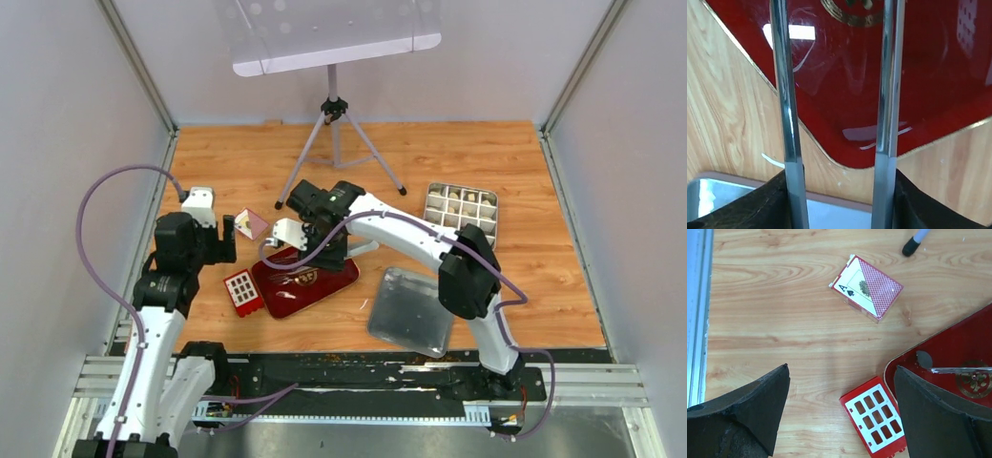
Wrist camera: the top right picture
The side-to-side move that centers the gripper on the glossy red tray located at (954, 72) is 0.074 m right.
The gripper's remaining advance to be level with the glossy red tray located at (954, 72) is 0.085 m.
